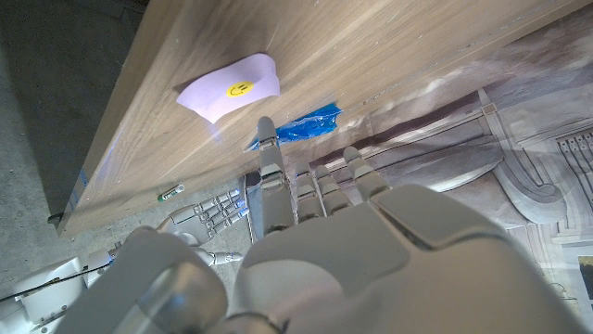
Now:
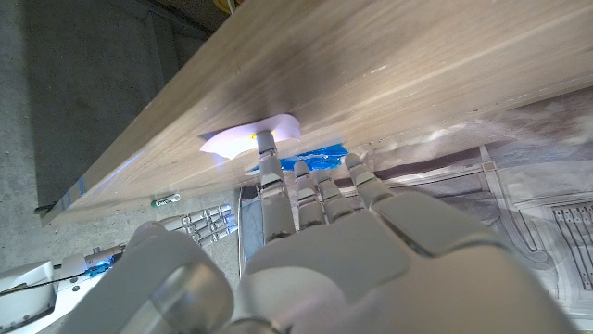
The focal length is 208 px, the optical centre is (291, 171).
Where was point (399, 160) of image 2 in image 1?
[397, 118]
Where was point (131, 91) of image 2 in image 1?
hidden
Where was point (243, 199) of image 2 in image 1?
[248, 186]
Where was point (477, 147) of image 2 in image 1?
[476, 92]
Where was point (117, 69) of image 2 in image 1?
[102, 73]
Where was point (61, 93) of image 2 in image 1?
[52, 105]
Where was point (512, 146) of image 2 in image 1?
[512, 83]
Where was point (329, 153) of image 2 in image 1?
[323, 114]
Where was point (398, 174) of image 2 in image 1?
[398, 134]
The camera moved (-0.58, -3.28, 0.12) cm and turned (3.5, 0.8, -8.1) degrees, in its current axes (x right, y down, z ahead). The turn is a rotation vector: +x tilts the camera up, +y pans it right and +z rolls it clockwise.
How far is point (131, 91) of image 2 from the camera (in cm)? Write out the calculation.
Match in image 1: hidden, so can't triangulate
Estimated depth ≈ 94.2 cm
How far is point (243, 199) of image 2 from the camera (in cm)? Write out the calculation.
Match in image 1: (248, 186)
Lens distortion: small
Without the rotation = (248, 186) rotated by (-3.5, -0.8, 8.1) degrees = (242, 192)
Disparity in y = 192 - 199 = -7 px, too small to triangulate
Estimated depth ≈ 121.4 cm
